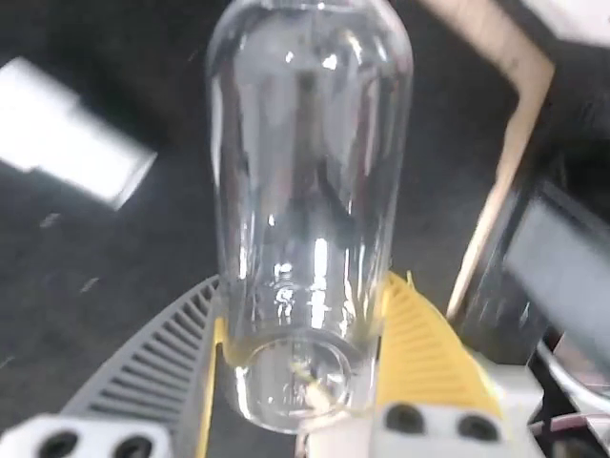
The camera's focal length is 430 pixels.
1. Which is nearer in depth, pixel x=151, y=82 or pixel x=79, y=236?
pixel x=151, y=82
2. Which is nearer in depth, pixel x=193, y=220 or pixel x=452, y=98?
pixel x=452, y=98
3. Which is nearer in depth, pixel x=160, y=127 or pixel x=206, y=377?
pixel x=206, y=377
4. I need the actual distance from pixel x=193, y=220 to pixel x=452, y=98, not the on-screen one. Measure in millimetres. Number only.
99
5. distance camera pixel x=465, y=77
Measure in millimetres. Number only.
137
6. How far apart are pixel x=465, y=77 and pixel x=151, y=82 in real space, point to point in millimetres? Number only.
100
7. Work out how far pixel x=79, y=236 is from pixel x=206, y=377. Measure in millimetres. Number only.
82
